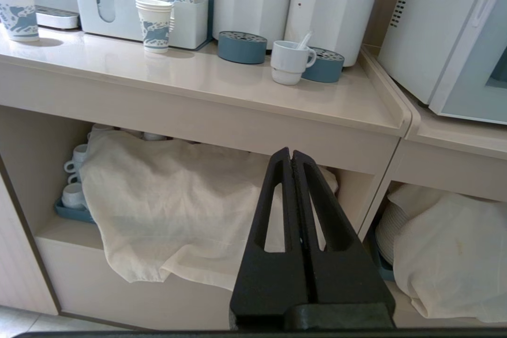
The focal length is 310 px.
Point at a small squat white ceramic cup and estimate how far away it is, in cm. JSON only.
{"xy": [73, 196], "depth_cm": 87.2}
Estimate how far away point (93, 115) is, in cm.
59.6
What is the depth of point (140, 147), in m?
0.888
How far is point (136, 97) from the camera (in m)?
0.563
